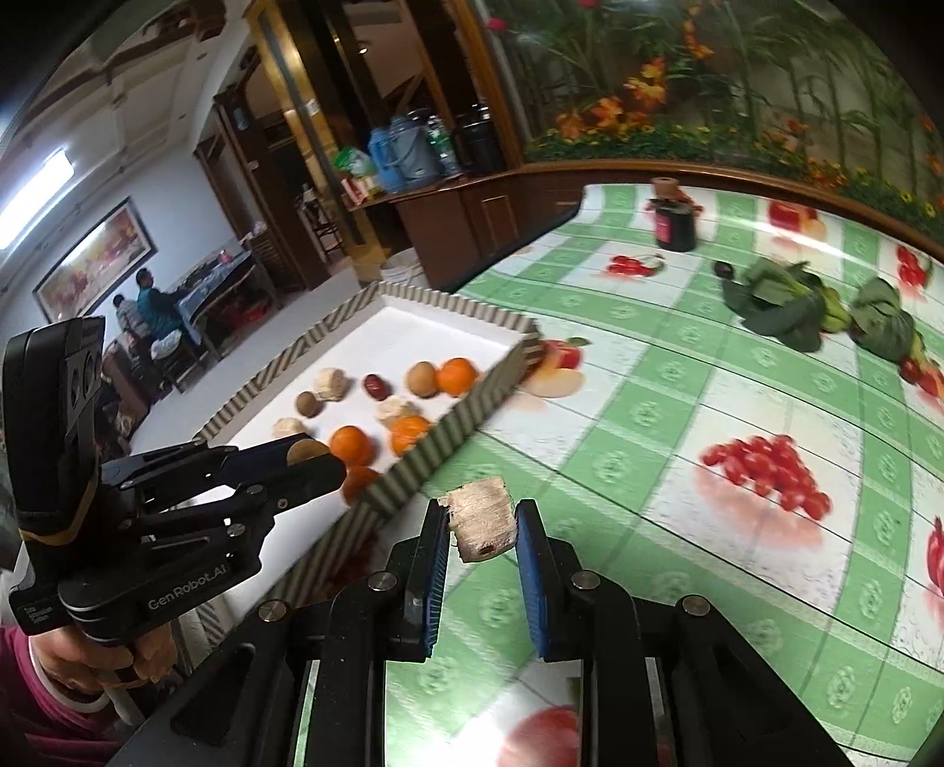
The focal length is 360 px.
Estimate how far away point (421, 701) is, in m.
0.14
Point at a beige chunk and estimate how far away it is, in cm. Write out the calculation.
Location: (483, 523)
Endpoints: (468, 483), (496, 556)
Apparent span = √((496 − 468)² + (556 − 483)²) = 78 px
True span ≈ 2.6 cm
Distance from the camera = focal length × true span / apparent span = 360 × 2.6 / 78 = 12.0 cm
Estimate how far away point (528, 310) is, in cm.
35.3
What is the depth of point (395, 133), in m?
1.17
